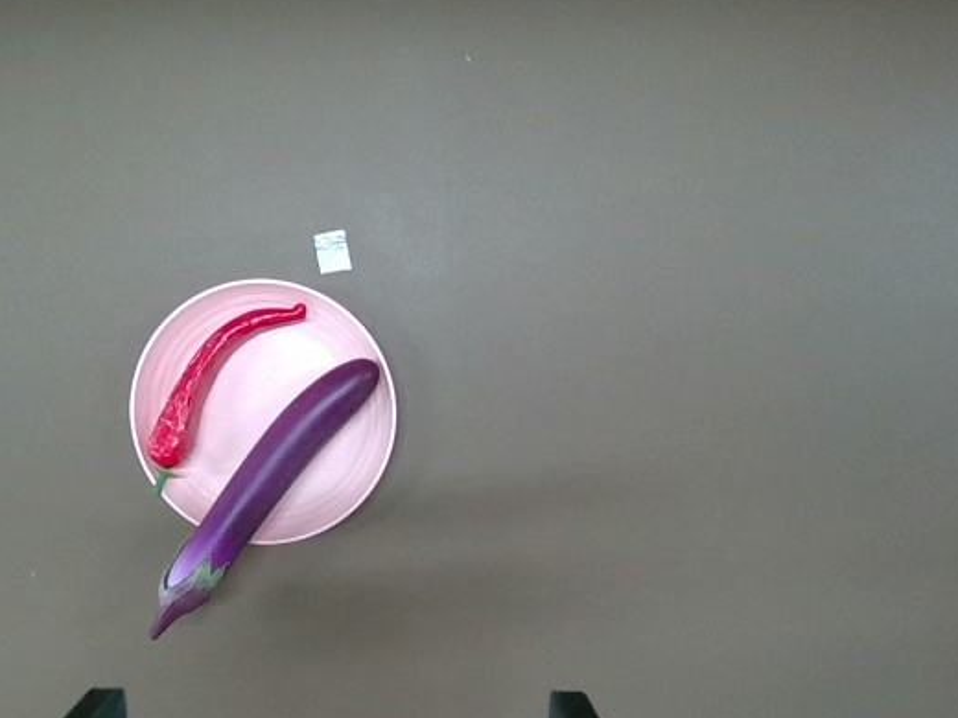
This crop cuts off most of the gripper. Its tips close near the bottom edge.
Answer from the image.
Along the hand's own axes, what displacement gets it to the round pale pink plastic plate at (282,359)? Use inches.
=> left by 2.7 inches, up by 3.4 inches, forward by 15.2 inches
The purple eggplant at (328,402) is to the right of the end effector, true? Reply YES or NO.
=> NO
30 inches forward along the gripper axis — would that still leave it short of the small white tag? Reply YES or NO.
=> NO
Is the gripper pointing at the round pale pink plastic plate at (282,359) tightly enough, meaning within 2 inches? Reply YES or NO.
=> NO
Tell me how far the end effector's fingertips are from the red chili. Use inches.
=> about 15.4 inches
